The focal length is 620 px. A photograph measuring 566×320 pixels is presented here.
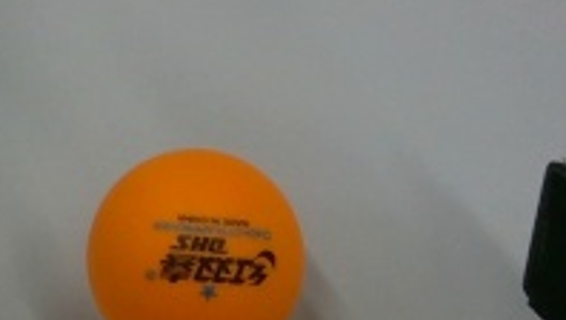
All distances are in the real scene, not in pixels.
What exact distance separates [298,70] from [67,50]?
64mm

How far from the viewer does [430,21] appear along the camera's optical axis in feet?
0.62

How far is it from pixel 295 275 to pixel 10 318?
63 mm

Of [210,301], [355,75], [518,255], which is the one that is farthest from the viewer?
[355,75]

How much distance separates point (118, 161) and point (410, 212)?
0.07 meters

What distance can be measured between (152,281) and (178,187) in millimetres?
16

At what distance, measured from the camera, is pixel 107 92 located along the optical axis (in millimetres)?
159

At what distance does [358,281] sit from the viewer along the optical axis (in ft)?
0.47

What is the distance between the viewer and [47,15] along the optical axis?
0.556ft

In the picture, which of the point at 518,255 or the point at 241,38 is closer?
the point at 518,255

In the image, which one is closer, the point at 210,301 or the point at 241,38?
the point at 210,301

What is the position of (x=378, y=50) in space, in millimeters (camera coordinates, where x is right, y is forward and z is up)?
(26, 181, 31)

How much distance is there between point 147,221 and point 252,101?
7.2 centimetres

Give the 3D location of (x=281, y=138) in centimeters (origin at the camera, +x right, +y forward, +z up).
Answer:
(-0.1, 16.0, 0.5)

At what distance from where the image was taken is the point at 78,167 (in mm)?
146

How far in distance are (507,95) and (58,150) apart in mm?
119

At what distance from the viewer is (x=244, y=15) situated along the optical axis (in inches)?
7.10

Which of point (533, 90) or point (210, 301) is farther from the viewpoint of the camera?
point (533, 90)

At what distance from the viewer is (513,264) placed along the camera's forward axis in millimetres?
151

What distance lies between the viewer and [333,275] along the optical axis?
14.2cm

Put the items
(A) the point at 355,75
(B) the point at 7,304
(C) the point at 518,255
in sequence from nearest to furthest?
(B) the point at 7,304, (C) the point at 518,255, (A) the point at 355,75

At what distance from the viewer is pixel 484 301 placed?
14.5 cm

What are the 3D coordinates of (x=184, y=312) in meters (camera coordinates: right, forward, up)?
(-0.016, 0.097, -0.024)
